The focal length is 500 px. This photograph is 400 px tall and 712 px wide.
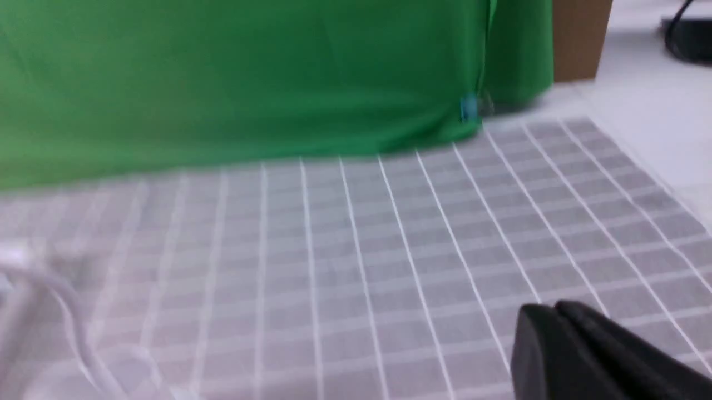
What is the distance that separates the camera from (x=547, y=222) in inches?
20.25

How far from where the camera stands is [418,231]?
1.706 ft

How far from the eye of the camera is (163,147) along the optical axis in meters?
0.624

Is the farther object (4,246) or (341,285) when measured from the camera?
(4,246)

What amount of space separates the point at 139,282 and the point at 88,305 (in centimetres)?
4.8

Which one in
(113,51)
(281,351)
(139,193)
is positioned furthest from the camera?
(139,193)

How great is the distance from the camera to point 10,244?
55.7cm

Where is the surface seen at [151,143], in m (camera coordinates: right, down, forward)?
(-0.263, -0.081, 0.619)

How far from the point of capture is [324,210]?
560 mm

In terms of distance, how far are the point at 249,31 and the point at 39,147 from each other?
29.9cm

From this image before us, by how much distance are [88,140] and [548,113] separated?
0.583 meters

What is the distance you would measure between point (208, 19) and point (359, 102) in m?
0.190

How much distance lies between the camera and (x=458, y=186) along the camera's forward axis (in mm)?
573

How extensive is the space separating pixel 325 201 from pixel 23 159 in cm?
37.9

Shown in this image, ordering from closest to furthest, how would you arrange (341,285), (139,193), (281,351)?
1. (281,351)
2. (341,285)
3. (139,193)

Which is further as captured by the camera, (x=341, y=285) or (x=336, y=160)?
(x=336, y=160)

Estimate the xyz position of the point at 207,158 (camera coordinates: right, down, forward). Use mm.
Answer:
(-200, -65, 638)

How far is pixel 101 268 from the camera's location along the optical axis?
1.688 ft

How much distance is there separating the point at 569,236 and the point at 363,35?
307 mm

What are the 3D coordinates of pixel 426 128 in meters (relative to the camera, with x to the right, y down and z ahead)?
(0.076, -0.102, 0.637)

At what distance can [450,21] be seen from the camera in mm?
565

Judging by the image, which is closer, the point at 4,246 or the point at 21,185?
the point at 4,246

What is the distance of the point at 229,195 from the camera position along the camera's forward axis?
59.5 centimetres
